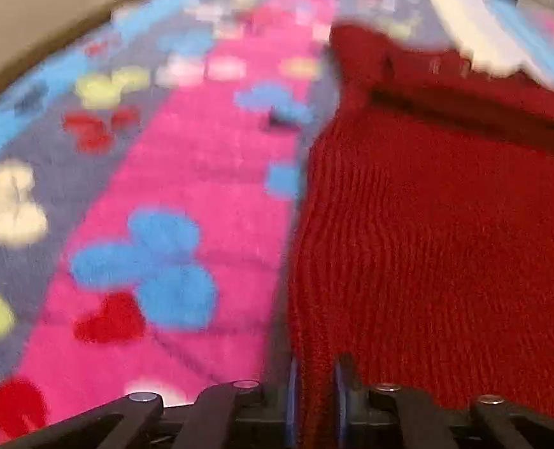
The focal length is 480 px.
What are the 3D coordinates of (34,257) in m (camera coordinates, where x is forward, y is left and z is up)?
(0.221, 0.125, -0.016)

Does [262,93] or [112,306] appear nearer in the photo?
[112,306]

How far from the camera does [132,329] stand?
0.664 feet

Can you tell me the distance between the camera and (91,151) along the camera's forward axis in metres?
0.297

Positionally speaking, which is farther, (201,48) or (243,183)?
(201,48)

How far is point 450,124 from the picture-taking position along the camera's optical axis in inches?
15.32

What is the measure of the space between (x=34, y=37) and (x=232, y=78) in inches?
57.15

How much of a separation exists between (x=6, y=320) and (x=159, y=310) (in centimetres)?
7.6

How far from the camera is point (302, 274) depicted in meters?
0.223

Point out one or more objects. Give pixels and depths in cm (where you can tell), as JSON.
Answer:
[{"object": "dark red knit sweater", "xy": [491, 257]}, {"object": "floral blanket", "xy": [154, 219], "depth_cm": 25.6}]

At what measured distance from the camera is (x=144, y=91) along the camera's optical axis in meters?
0.375

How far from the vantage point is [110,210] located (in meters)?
0.256

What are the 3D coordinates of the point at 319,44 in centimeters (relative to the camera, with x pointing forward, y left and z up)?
(54.9, -4.8, 22.0)

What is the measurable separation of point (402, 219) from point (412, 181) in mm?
48

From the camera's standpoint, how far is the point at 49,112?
0.334 metres

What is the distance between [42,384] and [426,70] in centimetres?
42.2

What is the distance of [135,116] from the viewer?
0.341 meters

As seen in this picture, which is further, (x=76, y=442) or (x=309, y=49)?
(x=309, y=49)
